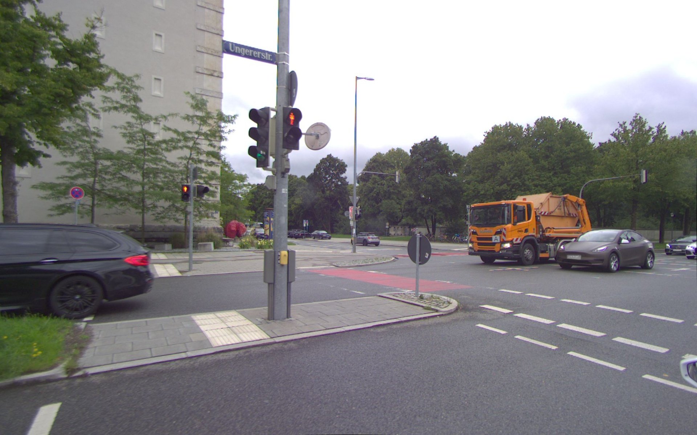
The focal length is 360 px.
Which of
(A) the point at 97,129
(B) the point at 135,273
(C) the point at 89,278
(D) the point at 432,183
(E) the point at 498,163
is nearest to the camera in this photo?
(C) the point at 89,278

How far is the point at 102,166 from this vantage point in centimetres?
1786

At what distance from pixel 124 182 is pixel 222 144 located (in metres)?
5.72

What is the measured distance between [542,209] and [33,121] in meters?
21.8

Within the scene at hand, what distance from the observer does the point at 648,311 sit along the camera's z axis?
633 cm

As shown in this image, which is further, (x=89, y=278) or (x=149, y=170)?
(x=149, y=170)

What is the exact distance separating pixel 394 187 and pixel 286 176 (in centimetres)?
5984

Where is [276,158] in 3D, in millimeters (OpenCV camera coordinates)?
(-1126, -886, 5382)

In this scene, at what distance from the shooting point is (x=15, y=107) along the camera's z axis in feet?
36.2

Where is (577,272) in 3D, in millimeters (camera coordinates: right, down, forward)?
(7680, 1727, 12154)

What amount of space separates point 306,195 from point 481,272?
69.4 metres

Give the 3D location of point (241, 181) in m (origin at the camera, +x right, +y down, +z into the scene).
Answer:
(-11.18, -3.80, 36.61)

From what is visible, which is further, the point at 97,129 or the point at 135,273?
the point at 97,129

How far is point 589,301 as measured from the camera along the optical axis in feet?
22.5

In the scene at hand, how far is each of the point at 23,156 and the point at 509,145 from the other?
46571mm

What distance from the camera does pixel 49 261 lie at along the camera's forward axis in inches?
215

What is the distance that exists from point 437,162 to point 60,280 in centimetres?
5067

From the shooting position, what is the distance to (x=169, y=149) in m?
23.7

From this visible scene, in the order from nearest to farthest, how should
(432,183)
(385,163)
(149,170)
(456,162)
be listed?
1. (149,170)
2. (432,183)
3. (456,162)
4. (385,163)

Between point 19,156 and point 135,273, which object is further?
point 19,156

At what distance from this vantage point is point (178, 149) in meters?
24.0

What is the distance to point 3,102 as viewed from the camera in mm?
11035

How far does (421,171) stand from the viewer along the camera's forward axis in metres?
47.3
